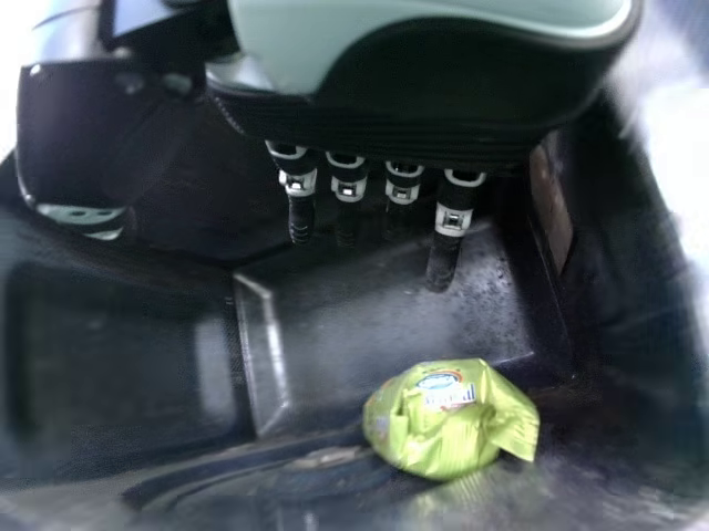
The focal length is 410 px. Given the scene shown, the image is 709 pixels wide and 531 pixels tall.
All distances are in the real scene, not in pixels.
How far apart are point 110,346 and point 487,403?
0.261m

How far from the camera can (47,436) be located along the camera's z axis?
181 mm

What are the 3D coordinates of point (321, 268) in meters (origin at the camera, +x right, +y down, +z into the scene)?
(-0.047, 0.029, 0.393)

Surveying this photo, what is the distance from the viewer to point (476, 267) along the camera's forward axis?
33.6 centimetres

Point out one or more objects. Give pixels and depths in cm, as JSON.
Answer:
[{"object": "green packet", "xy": [443, 426], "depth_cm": 13.8}]

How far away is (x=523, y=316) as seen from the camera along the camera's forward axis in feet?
1.009

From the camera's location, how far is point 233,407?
1.086 feet

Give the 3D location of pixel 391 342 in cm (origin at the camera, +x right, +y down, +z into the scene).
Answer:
(1.9, 9.2, 35.3)

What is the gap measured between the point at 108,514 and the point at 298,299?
28.3 cm

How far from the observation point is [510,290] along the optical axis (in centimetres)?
31.8

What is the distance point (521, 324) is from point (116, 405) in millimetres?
313

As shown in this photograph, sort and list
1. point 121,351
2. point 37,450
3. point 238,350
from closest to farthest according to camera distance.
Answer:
1. point 37,450
2. point 121,351
3. point 238,350

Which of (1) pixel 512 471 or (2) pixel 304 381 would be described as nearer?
(1) pixel 512 471

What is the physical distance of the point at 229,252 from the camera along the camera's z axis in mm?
363

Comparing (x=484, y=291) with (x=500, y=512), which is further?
(x=484, y=291)

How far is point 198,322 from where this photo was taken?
0.344 meters

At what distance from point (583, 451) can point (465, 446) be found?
0.144 feet

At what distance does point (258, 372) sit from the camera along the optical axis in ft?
1.221
